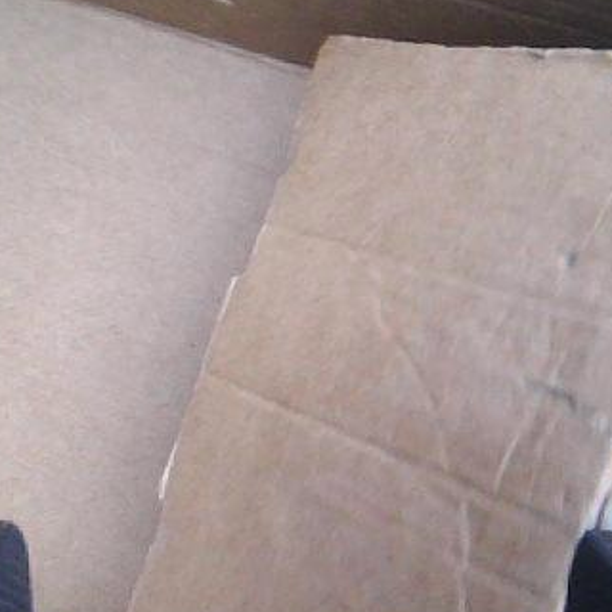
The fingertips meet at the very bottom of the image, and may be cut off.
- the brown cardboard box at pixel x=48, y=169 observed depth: 286 mm
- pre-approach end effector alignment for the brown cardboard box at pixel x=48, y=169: 74 mm to the left, 21 mm up
